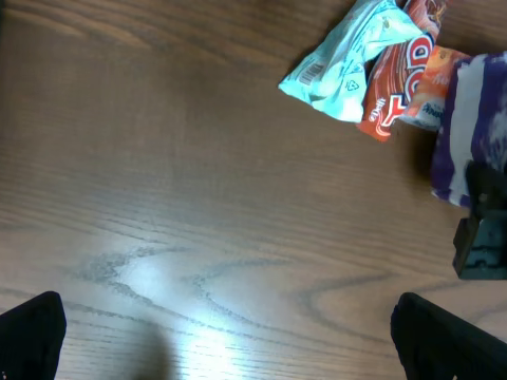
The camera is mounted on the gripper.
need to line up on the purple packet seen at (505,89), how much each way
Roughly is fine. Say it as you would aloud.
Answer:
Two hundred thirty-one millimetres to the right, twenty-four millimetres up
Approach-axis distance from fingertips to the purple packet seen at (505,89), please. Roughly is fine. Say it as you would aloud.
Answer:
Two hundred twenty-one millimetres
